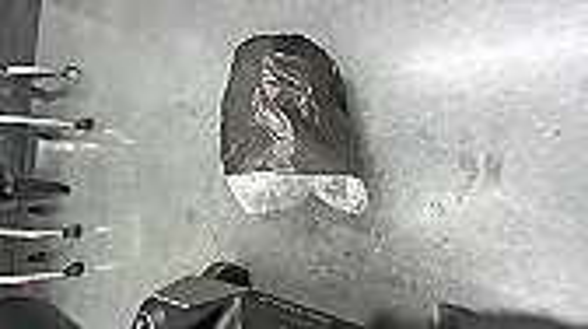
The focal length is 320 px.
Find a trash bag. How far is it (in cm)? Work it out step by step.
Pixel: (288, 145)
Opposite edges: (294, 36), (294, 201)
Span in pixels = 201 - 36 = 165 px
Actual span ≈ 31.3 cm
Depth = focal length · actual span / span in pixels = 320 · 31.3 / 165 = 60.7 cm
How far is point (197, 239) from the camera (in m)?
0.981
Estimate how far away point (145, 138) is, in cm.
121.9
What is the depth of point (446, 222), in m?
0.579
